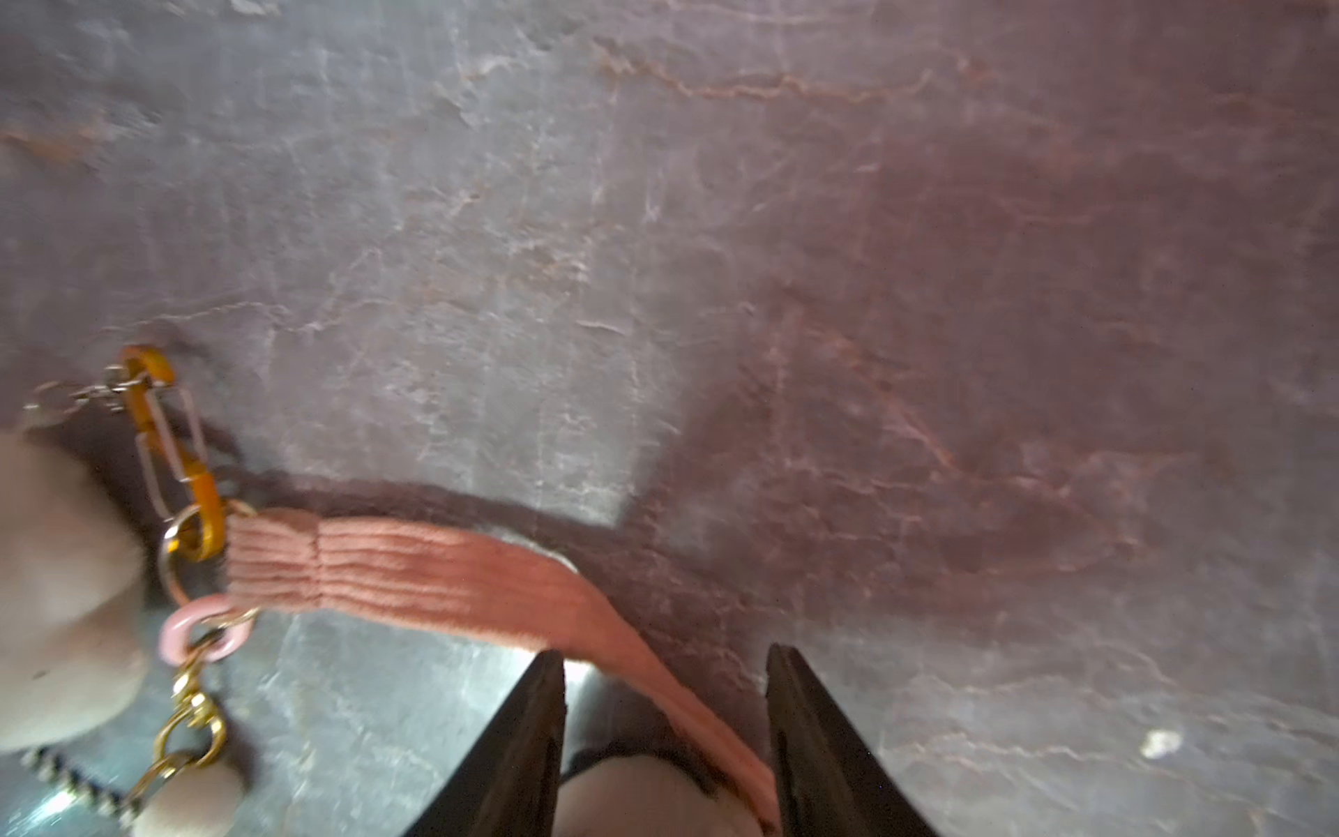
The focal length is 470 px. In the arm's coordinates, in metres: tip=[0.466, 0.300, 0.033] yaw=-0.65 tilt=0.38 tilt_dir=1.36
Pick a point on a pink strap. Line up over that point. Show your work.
Pink strap: pixel (435, 573)
Where the gripper would land: (676, 625)
Gap right in the picture: about -0.055 m
Gap up in the picture: about 0.013 m
Picture right, in the arm's axes = (cos(yaw), sin(yaw)) = (cos(-0.65), sin(-0.65)) = (0.796, -0.605)
Picture up, in the arm's axes = (-sin(yaw), cos(yaw)) = (0.605, 0.796)
Move = gap right * picture right + gap up * picture up = -0.055 * (0.796, -0.605) + 0.013 * (0.605, 0.796) = (-0.036, 0.044) m
New position = tip + move = (0.466, 0.300) + (-0.036, 0.044) = (0.430, 0.344) m
Distance to move = sqrt((-0.036)^2 + 0.044^2) = 0.057 m
Already lined up (within 0.02 m)? 0.057 >= 0.02, so no
